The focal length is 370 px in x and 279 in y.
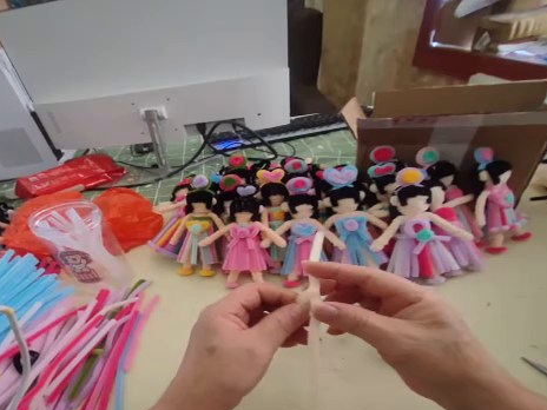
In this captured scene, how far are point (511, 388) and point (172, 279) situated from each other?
1.264 ft

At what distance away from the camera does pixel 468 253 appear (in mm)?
462

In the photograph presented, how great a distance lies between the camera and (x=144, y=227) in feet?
1.883

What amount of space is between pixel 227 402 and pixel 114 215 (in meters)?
0.435

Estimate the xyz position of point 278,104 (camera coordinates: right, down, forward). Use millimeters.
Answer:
(1, -263, 867)

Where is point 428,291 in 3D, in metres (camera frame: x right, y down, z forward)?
(0.096, 0.073, 0.245)

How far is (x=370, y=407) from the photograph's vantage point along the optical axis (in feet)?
0.953

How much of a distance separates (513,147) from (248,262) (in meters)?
0.339

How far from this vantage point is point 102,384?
30.6 cm

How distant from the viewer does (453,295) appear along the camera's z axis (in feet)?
1.434

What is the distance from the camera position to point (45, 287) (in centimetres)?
38.3

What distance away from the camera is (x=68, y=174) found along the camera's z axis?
0.799m

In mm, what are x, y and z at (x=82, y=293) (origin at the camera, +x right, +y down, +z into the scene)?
(-250, 148, 435)

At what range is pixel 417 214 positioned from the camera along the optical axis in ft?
1.473

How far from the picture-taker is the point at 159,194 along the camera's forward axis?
0.748 meters

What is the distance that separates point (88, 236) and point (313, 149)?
60.1 cm
